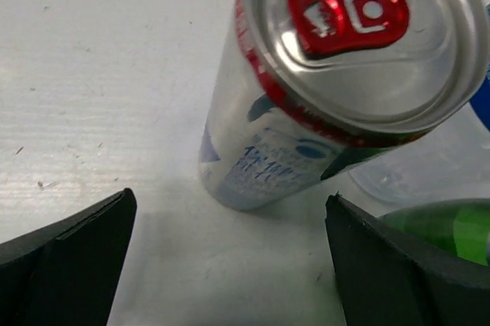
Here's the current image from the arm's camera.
> Which way to the green bottle at (487, 232) from the tool tip, left or right? Reply in plain English.
Right for the green bottle at (487, 232).
> Which way to the silver can from the tool tip, left or right? Reply in plain English.
Right for the silver can.
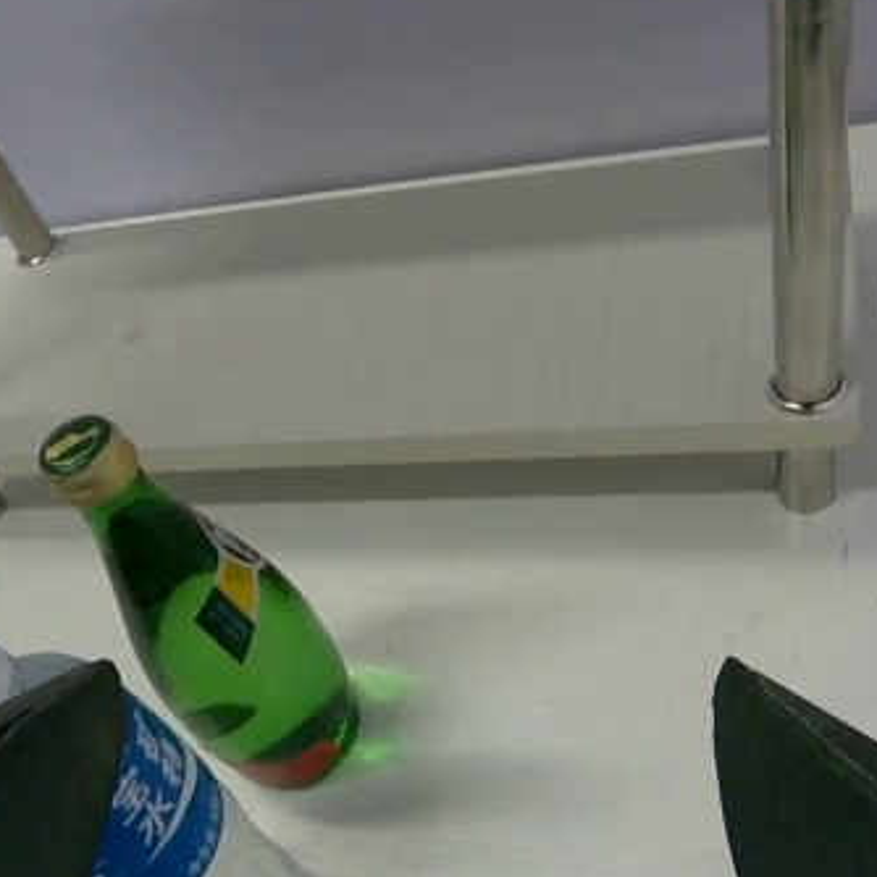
> Which way to the post at (823, 95) from the tool tip, left or right? Reply in plain English.
Right for the post at (823, 95).
> Which way to the bottle at (237, 655) from the tool tip, left or right? Reply in plain English.
Left for the bottle at (237, 655).
